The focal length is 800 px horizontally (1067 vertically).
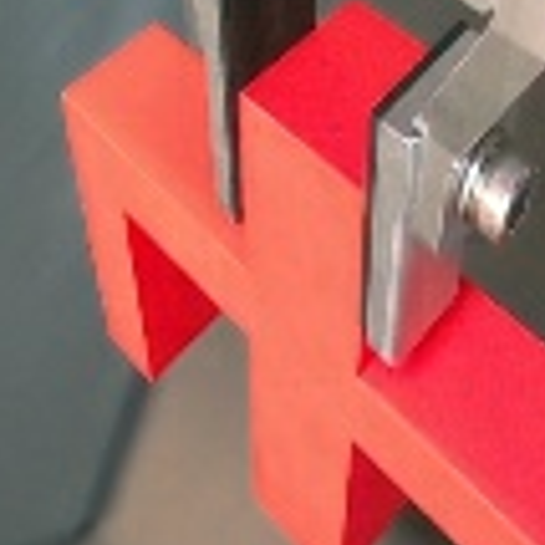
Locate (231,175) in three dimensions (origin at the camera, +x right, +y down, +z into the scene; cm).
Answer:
(-0.8, -1.4, 16.1)

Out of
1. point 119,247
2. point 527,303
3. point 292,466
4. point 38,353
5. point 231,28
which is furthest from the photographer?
point 38,353

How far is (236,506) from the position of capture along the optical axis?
1.601 feet

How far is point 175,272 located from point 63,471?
34.7 cm

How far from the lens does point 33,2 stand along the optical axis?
16.93 inches

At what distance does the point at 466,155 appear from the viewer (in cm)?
10.9

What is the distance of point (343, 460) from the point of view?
0.165 metres

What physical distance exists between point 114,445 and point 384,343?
0.422 metres

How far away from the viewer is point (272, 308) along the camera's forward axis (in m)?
0.161

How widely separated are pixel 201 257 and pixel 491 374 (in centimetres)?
6.5

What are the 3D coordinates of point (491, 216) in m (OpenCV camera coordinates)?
(0.031, -0.006, 0.113)

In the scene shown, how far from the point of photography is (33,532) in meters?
0.540

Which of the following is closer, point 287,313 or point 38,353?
point 287,313

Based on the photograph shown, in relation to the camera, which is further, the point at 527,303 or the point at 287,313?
the point at 527,303

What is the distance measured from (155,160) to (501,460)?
91 millimetres

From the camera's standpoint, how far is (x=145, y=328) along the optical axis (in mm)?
220

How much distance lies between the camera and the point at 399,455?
14.8cm

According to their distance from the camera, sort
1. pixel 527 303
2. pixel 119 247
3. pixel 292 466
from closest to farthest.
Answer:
pixel 292 466 < pixel 119 247 < pixel 527 303

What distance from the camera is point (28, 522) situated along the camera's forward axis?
53.5cm

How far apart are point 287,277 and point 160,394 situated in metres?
0.384

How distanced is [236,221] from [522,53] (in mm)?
71

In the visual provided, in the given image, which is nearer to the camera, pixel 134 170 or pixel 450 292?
pixel 450 292

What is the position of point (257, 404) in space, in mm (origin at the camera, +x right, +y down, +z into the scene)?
(-4, 23, 185)
